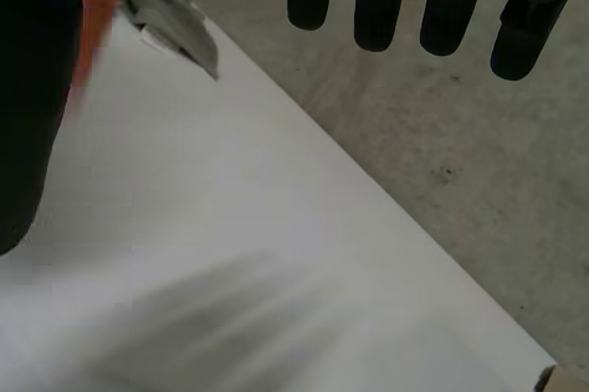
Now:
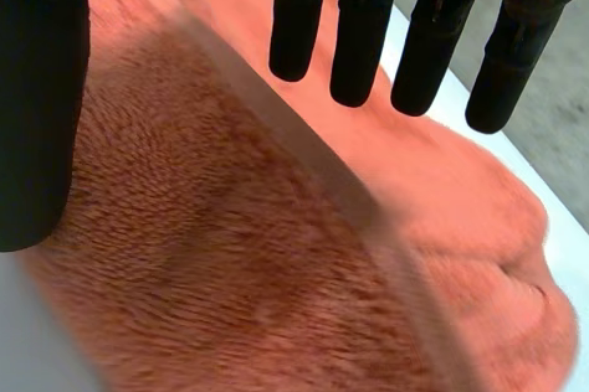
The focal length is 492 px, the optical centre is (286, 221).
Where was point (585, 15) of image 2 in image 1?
[439, 94]
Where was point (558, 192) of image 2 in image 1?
[443, 244]
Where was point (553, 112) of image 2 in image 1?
[428, 175]
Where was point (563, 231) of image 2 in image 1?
[442, 282]
